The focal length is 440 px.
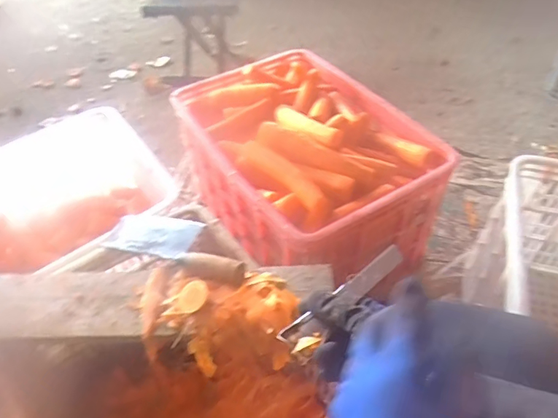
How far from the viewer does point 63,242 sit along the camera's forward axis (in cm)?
92.2

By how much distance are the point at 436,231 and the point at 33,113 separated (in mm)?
1291

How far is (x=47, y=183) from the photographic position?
949 millimetres

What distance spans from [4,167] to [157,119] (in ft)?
1.843

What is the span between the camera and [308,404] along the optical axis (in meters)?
0.643

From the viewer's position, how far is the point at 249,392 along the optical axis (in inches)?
27.89

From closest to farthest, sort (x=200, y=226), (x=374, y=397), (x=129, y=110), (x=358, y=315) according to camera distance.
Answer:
(x=374, y=397) → (x=358, y=315) → (x=200, y=226) → (x=129, y=110)

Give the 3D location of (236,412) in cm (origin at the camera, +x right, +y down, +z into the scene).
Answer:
(-6.6, 31.9, 69.6)

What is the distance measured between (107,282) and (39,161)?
1.487 ft

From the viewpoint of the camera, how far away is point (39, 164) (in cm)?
93.0

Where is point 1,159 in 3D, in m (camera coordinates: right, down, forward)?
(-0.574, -0.102, 0.921)

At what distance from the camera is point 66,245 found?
36.17 inches

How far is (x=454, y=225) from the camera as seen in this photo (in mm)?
1048

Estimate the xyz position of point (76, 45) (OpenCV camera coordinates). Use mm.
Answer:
(-782, -634, 1722)

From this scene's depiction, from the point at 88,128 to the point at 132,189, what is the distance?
155 millimetres

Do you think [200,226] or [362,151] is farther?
[362,151]

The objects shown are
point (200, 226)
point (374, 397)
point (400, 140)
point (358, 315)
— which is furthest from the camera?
point (400, 140)

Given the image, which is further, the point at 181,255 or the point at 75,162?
the point at 75,162

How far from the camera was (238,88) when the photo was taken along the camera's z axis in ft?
2.912

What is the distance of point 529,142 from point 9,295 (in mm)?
1249

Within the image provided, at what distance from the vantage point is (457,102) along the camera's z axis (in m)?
1.401

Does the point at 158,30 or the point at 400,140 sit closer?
the point at 400,140

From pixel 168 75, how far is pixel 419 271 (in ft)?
3.323
